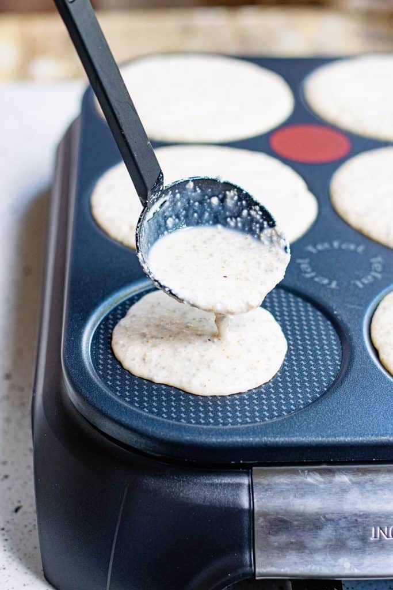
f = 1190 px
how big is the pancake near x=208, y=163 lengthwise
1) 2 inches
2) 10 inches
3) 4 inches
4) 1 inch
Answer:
3
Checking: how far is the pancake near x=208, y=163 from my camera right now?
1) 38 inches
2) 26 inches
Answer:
2
